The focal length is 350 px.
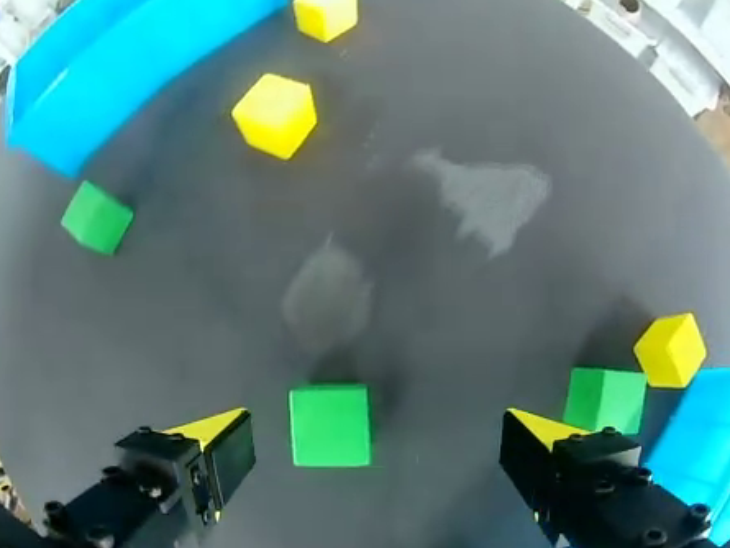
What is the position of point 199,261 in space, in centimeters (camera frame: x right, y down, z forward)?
(-8.6, -0.7, 16.5)

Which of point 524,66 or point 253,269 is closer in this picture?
point 253,269

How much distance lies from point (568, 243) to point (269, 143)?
0.533 ft

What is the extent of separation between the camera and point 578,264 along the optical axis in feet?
0.50

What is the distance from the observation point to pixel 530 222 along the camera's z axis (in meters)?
0.16

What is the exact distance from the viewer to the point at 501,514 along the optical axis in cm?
12.8

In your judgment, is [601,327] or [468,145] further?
[468,145]

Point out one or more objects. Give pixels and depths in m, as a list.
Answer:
- green cube (332, 425): 0.115 m

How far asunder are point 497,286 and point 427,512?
0.11 m

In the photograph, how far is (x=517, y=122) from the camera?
0.17 metres

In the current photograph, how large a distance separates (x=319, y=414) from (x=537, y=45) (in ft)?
0.89

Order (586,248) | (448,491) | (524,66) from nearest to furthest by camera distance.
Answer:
(448,491)
(586,248)
(524,66)

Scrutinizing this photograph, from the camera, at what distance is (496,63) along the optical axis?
0.610ft

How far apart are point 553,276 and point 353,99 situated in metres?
0.14

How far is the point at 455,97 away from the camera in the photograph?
179 mm

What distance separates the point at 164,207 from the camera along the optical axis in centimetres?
17.4

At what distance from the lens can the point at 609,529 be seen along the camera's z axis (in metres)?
0.04

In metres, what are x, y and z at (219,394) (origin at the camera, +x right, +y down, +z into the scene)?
(-0.071, 0.057, 0.150)
